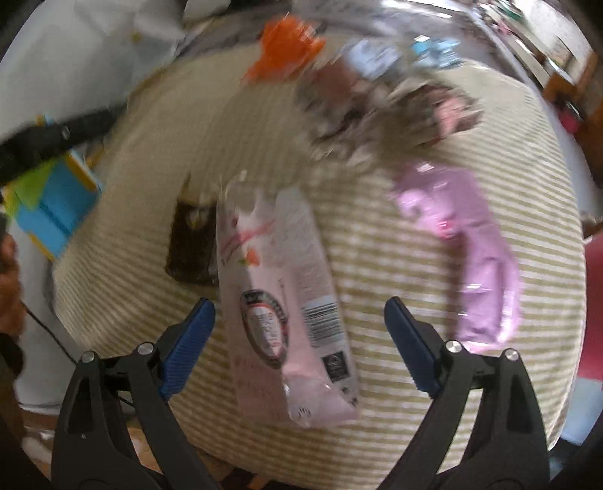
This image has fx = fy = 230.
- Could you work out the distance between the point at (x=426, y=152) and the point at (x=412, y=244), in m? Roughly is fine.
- ~0.09 metres.
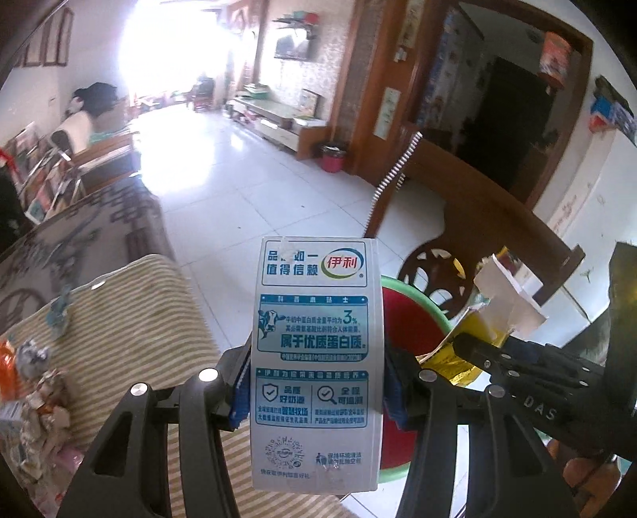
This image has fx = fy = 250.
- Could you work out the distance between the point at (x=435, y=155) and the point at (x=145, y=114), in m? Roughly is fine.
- ~5.80 metres.
